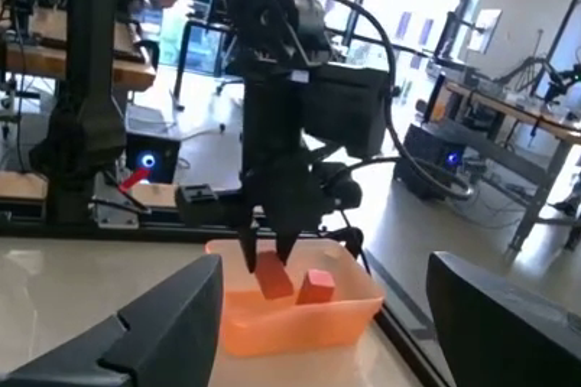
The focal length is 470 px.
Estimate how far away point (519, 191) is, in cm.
346.1
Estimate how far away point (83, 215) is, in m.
0.588
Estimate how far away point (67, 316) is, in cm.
46.2
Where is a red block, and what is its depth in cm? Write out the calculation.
Location: (276, 288)
Opposite edges: (260, 252), (281, 297)
Apparent size = √((281 − 260)² + (297 − 252)²) = 50 px
True size ≈ 5.3 cm
Distance = focal length × true size ÷ apparent size = 470 × 5.3 ÷ 50 = 49.8 cm
